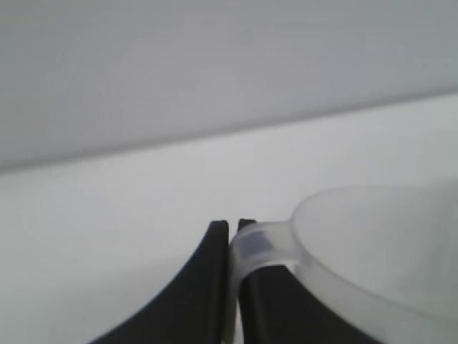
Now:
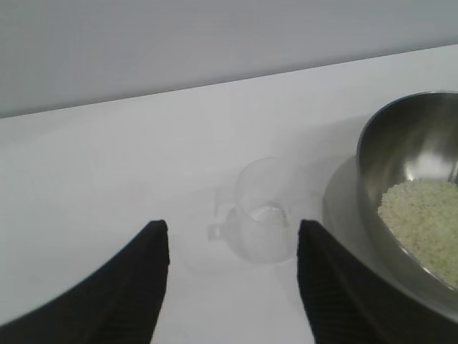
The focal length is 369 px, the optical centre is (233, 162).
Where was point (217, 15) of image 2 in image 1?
[233, 14]
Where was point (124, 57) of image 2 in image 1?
[91, 83]
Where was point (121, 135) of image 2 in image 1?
[72, 201]
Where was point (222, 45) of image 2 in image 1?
[244, 65]
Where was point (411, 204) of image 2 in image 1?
out of view
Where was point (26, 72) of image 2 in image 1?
out of view
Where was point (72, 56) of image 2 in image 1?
[7, 81]
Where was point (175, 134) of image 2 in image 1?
[166, 197]
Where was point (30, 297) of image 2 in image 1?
out of view
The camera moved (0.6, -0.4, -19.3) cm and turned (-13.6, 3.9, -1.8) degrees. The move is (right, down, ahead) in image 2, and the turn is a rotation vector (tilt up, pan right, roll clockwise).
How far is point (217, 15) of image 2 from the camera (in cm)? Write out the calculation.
Match in image 1: (233, 14)
Lens distortion: small
With the camera's turn undone = (233, 14) rotated by (13.6, -3.9, 1.8) degrees = (213, -102)
Parallax in y = -102 - 15 = -117 px
Pixels from centre = -102 - 162 = -264 px
Depth = (focal length * move down - pixels from centre * move ahead) / parallax = (369 * (-0.4) - (-264) * (-19.3)) / (-117) = (-147.6 - 5095.2) / (-117) = -5242.8 / (-117) = 44.8 cm
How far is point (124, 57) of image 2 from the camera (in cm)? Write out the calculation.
Match in image 1: (91, 83)
Lens distortion: small
With the camera's turn undone = (91, 83) rotated by (13.6, -3.9, 1.8) degrees = (51, -25)
Parallax in y = -25 - 57 = -82 px
Pixels from centre = -25 - 162 = -187 px
Depth = (focal length * move down - pixels from centre * move ahead) / parallax = (369 * (-0.4) - (-187) * (-19.3)) / (-82) = (-147.6 - 3609.1) / (-82) = -3756.7 / (-82) = 45.8 cm
